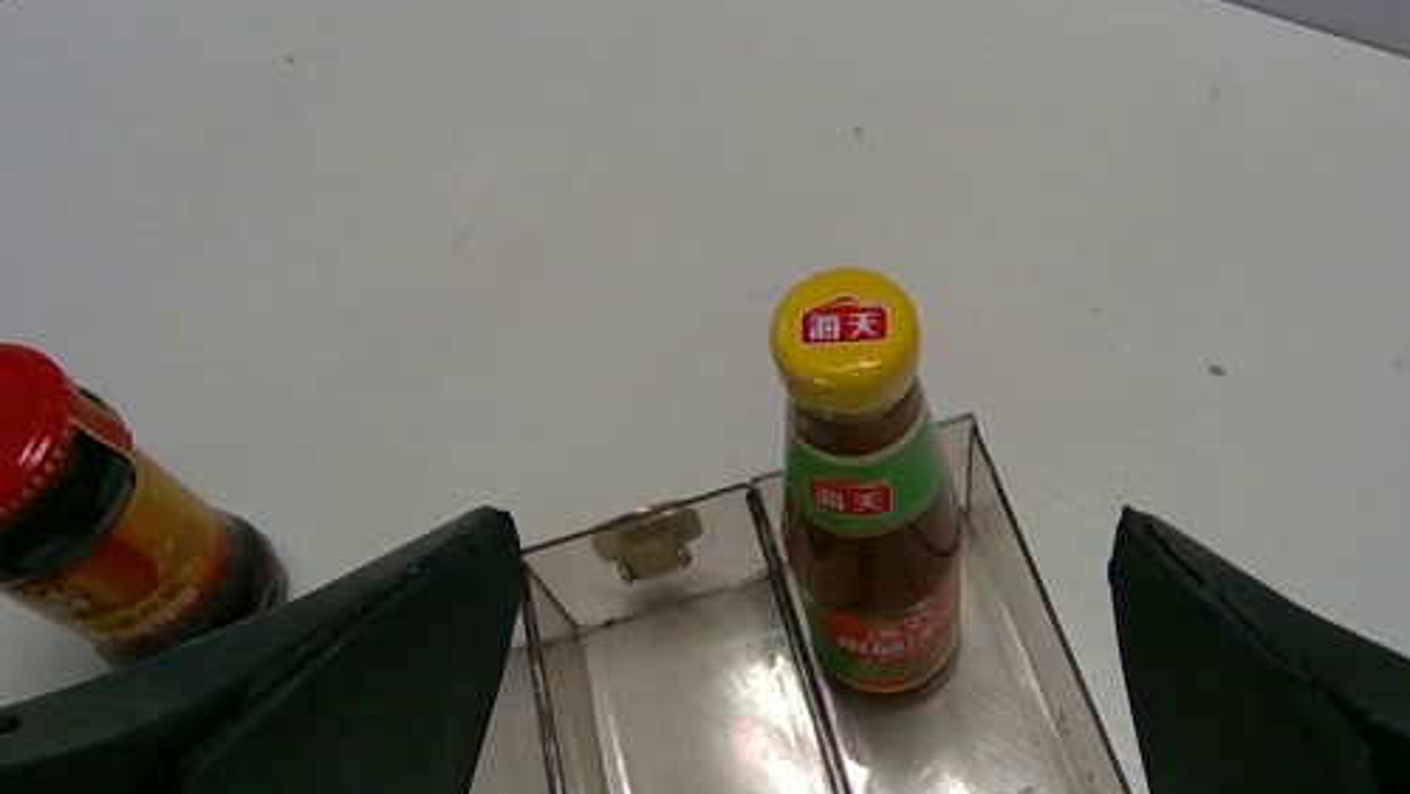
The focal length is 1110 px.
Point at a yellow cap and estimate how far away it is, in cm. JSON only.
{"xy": [843, 329], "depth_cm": 24.1}
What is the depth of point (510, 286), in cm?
50.2
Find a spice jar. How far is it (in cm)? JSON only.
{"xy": [72, 524], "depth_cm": 32.5}
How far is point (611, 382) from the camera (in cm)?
47.0
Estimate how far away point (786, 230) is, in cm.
50.9
